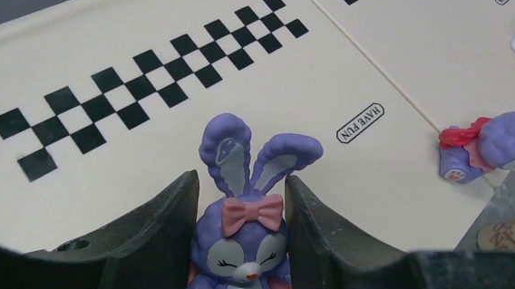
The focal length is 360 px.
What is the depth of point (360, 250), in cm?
7.1
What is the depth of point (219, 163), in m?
0.112
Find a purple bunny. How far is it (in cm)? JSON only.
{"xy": [510, 140], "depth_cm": 17.7}
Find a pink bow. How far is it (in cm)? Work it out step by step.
Location: (267, 210)
Endpoints: (221, 218), (281, 213)
Size in pixels = √((281 - 221)² + (218 - 213)²) = 60 px
Actual size ≈ 2.1 cm
Depth = focal length · actual size / size in pixels = 360 · 2.1 / 60 = 12.6 cm
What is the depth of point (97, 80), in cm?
18.4
